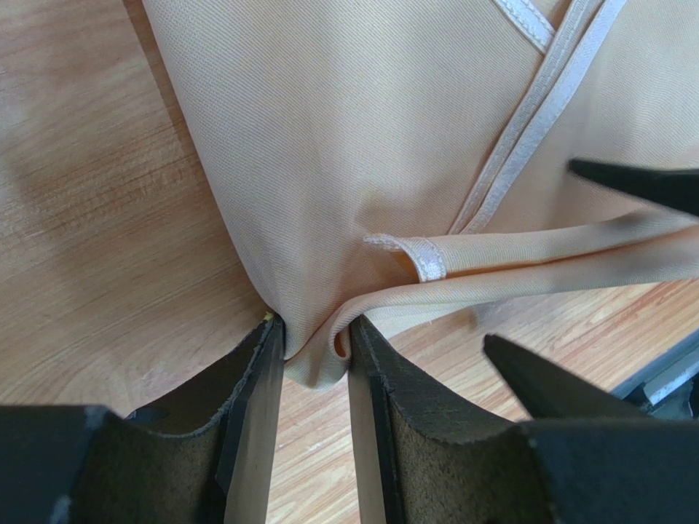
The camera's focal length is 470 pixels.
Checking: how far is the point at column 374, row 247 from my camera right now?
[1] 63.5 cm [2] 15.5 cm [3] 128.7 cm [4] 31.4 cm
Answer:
[2] 15.5 cm
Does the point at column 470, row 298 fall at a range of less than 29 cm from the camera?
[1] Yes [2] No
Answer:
[1] Yes
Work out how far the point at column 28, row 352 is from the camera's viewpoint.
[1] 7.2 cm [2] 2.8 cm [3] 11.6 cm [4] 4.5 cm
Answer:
[3] 11.6 cm
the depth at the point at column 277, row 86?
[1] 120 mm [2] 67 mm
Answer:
[1] 120 mm
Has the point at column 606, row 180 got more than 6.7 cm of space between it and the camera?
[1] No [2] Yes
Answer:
[2] Yes
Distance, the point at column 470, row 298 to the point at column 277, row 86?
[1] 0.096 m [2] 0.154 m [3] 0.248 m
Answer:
[1] 0.096 m
